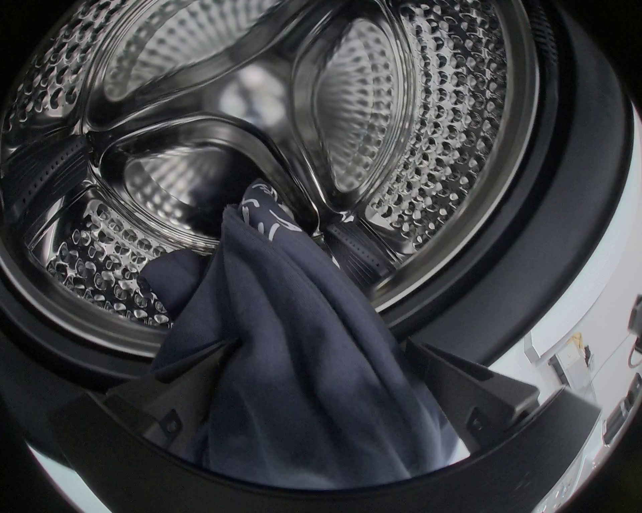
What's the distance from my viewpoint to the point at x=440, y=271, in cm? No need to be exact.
12
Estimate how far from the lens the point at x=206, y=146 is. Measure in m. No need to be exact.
0.17
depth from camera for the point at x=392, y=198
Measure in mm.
246
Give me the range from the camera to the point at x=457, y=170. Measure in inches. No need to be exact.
6
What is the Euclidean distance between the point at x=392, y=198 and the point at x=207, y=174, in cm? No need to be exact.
27
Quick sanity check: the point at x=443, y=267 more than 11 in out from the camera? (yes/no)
No
